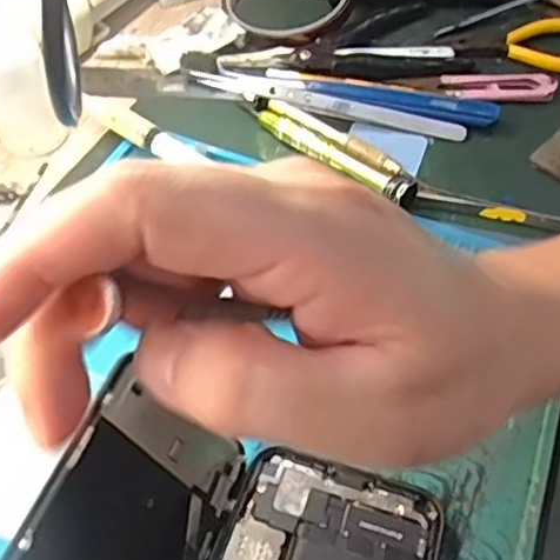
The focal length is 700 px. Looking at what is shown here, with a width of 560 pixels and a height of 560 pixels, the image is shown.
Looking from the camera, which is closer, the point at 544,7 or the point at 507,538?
the point at 507,538

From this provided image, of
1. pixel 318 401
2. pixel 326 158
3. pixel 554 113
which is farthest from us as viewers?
pixel 554 113

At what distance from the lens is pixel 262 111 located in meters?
0.40

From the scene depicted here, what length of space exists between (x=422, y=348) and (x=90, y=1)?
1.126ft

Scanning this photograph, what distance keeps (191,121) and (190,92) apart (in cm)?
2.8

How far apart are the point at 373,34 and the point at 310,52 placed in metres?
0.06

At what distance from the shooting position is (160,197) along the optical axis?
0.441 feet

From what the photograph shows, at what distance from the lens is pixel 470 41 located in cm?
43.6

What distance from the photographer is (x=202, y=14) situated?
424 millimetres

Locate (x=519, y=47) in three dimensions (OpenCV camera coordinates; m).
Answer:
(0.154, -0.149, 0.431)

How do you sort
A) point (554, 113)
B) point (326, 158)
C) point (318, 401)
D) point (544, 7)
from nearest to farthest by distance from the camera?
1. point (318, 401)
2. point (326, 158)
3. point (554, 113)
4. point (544, 7)

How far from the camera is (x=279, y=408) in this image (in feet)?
0.47

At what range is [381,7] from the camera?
46.6 centimetres

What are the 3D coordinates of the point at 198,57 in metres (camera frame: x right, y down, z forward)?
(-0.047, -0.130, 0.406)

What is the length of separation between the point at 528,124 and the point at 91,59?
270mm

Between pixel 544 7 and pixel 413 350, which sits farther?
pixel 544 7

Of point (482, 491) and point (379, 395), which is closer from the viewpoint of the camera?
point (379, 395)

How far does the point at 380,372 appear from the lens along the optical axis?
145 millimetres

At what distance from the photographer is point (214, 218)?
5.33 inches

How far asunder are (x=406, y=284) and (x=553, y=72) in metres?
0.34

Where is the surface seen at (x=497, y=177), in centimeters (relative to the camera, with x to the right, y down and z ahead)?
(12.1, -5.7, 38.1)

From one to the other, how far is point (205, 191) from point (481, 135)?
0.30 m

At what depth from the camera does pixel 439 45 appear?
1.436ft
